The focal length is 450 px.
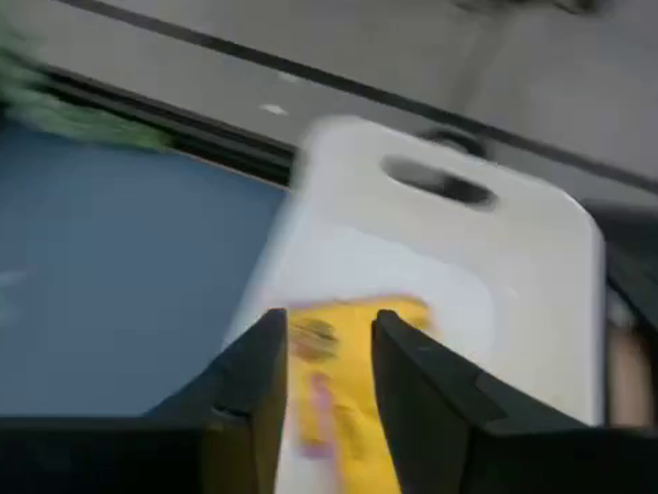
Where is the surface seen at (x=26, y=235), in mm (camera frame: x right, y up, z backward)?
(-177, 7, -245)

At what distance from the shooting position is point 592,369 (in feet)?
0.580

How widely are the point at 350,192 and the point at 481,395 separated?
18.3 centimetres

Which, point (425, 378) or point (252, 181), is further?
point (252, 181)

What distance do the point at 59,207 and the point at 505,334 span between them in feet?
0.864

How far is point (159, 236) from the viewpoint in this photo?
0.260m

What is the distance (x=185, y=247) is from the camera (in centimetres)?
25.9

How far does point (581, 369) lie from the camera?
0.177m

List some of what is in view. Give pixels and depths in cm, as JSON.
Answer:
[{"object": "yellow packet", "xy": [329, 364], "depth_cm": 22.0}]

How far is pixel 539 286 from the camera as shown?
21.7cm

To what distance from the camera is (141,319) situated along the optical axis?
233 millimetres

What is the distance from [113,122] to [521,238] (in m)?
0.254

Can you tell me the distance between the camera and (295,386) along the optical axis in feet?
0.701

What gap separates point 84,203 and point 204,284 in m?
0.095

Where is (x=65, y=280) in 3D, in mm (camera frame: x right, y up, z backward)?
(-148, -19, -236)

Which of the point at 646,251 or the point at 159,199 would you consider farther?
the point at 646,251

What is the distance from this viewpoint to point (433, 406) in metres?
0.071

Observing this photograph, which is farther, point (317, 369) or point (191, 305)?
point (191, 305)
